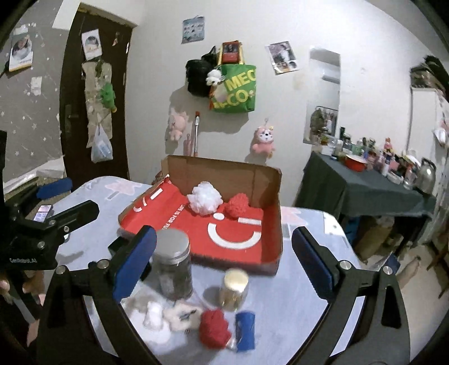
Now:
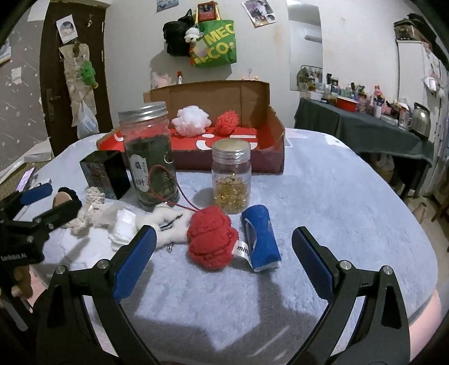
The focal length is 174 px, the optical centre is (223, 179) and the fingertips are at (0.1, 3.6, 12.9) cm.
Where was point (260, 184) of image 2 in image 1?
[254, 287]
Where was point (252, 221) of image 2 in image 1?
[241, 325]
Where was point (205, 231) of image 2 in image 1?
[211, 332]
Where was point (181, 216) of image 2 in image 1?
[195, 312]
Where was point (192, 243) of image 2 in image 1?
[202, 335]
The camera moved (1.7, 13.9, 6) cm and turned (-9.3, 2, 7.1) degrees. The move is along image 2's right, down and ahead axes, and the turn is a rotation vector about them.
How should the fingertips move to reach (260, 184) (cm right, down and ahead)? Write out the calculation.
In image 1: (254, 287)
Lens distortion: too large to triangulate
Depth ≈ 24.8 cm
Right of the camera = (x − centre x) × depth ÷ focal length = (260 − 223) × 24.8 ÷ 174 = 5.3 cm
Down from the camera = (y − centre y) × depth ÷ focal length = (184 − 179) × 24.8 ÷ 174 = 0.7 cm
From the fingertips = (right, down, depth) − fingertips = (5.3, 0.7, 24.8) − (0.1, 3.6, 12.9) = (5.2, -2.9, 11.9) cm
Between the fingers? no
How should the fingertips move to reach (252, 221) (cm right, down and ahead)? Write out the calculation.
In image 1: (241, 325)
Lens distortion: too large to triangulate
Depth ≈ 16.6 cm
Right of the camera ≈ 2.9 cm
Down from the camera ≈ 4.2 cm
From the fingertips = (right, down, depth) − fingertips = (2.9, 4.2, 16.6) − (0.1, 3.6, 12.9) = (2.8, 0.6, 3.7) cm
Between the fingers? no
